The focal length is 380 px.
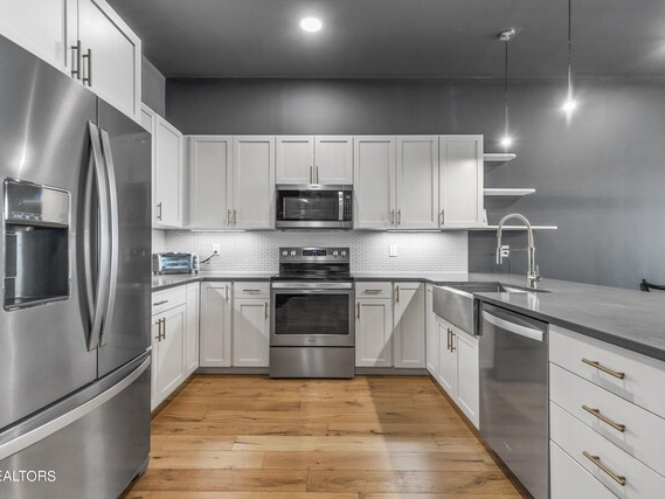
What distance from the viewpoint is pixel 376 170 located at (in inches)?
141

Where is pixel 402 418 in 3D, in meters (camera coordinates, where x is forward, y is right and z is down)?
(2.57, 0.48, 1.15)

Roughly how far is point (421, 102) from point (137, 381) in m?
3.49

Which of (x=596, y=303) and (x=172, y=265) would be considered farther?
(x=172, y=265)

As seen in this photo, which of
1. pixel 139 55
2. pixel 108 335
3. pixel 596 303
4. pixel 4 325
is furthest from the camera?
pixel 139 55

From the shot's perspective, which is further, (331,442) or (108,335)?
(331,442)

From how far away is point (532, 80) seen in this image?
3815 mm

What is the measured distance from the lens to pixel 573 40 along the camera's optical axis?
3.14 metres

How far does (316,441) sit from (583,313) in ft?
5.25

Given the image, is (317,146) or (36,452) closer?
(36,452)

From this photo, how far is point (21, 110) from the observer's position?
3.48 feet

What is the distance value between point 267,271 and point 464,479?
2524 millimetres

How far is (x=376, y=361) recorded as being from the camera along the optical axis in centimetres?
339

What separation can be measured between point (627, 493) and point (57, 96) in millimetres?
2124

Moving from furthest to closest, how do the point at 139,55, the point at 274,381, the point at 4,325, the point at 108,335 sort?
the point at 274,381 > the point at 139,55 > the point at 108,335 > the point at 4,325

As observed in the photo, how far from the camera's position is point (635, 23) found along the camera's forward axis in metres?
2.93

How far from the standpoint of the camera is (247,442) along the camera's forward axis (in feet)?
7.35

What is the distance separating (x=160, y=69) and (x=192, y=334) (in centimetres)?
253

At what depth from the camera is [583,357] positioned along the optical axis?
1310 mm

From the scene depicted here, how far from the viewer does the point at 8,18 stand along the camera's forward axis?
1.22m

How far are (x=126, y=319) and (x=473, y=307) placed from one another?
70.9 inches

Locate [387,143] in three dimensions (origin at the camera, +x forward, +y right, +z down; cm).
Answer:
(357, 52, -100)

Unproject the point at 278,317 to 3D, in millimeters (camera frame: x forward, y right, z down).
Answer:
(3329, -477, 601)
